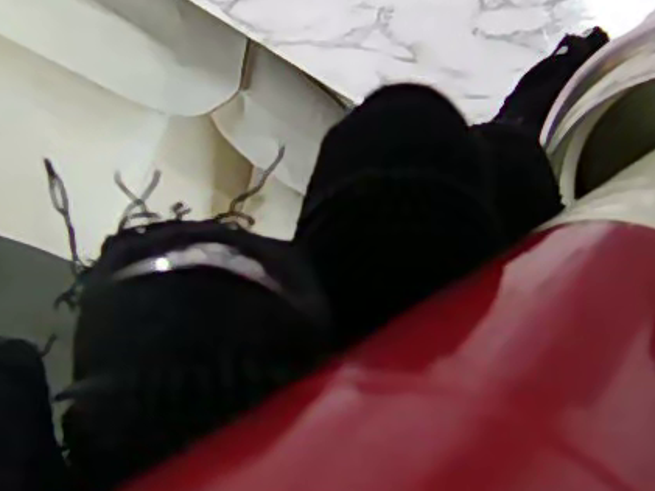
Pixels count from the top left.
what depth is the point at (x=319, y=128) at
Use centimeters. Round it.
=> 90 centimeters
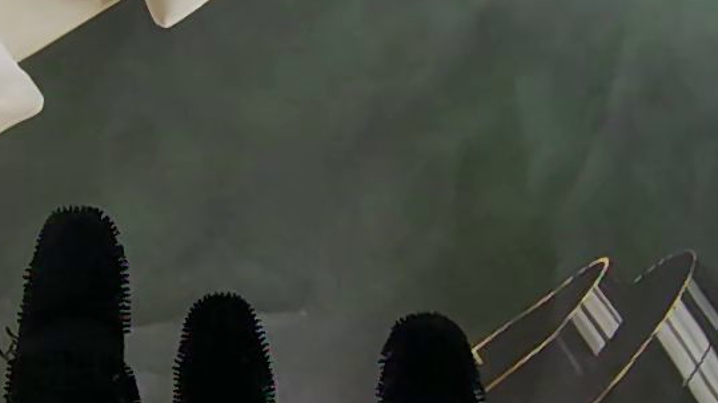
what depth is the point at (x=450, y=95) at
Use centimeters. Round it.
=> 79 centimeters
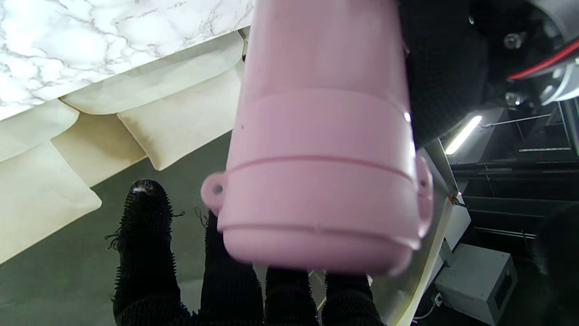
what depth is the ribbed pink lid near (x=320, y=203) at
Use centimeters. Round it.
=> 6 centimeters
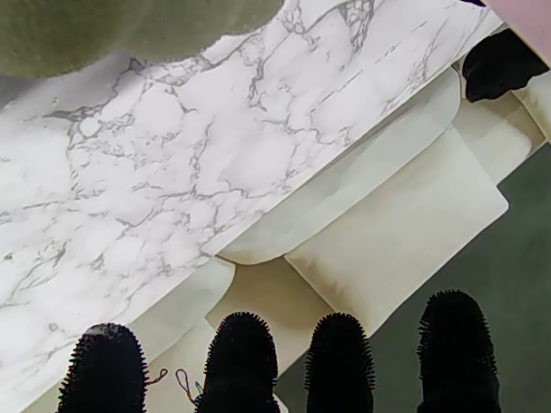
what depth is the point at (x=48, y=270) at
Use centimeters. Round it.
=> 27 centimeters
